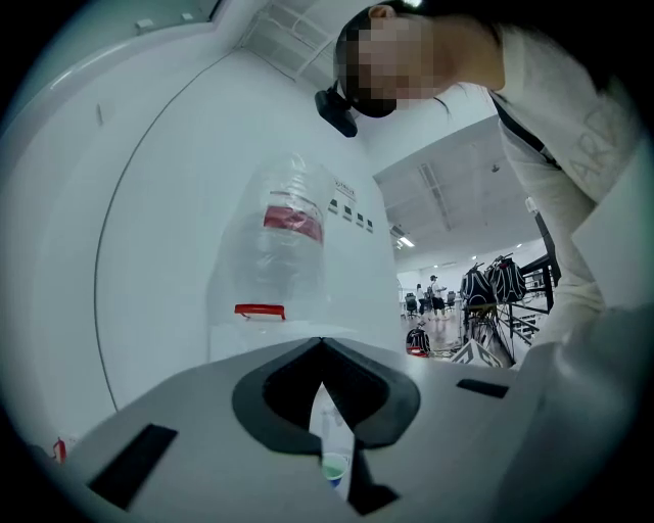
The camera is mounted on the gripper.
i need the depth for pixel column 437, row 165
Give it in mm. 2384 mm, roughly.
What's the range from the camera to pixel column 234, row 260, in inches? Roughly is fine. About 13 in.
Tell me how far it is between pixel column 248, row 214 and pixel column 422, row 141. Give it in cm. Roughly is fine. The distance is about 196 cm.
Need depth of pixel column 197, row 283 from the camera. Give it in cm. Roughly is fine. 37 cm from the camera.
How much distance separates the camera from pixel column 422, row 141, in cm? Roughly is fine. Pixel column 422, row 141 sits about 127 cm away.
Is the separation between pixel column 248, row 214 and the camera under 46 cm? Yes
